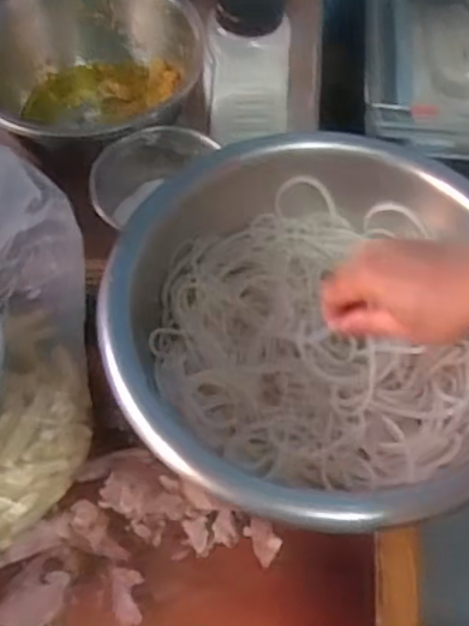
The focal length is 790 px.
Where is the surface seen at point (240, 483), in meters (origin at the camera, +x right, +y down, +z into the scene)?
(0.004, 0.114, 0.545)

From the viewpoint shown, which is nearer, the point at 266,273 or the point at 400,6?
the point at 266,273

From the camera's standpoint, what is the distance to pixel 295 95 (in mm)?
1269

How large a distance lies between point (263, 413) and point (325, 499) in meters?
0.127

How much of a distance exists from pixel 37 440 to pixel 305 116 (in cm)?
84.3

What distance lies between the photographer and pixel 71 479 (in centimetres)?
63.4

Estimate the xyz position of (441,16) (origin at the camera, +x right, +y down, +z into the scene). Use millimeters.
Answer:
(345, -493, 1288)

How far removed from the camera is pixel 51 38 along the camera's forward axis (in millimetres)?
888

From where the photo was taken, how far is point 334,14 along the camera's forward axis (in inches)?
64.78

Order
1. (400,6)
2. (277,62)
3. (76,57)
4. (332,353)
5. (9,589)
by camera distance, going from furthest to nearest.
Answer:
(400,6), (76,57), (277,62), (332,353), (9,589)

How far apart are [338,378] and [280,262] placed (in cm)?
12.0

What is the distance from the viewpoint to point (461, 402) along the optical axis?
666 mm

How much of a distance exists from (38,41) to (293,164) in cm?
35.6

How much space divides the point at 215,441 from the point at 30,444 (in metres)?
0.142

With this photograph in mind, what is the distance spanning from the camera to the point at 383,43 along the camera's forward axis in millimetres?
1326

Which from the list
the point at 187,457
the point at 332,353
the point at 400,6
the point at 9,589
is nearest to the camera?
the point at 187,457

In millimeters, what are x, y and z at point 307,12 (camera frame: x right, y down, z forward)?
(112, -464, 1193)

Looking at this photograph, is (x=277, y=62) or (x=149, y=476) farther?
(x=277, y=62)

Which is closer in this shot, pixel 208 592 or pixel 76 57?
pixel 208 592

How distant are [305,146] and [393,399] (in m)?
0.231

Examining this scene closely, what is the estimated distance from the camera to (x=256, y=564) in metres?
0.636

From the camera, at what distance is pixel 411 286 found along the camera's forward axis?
537 millimetres

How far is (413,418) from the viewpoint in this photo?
2.151 ft
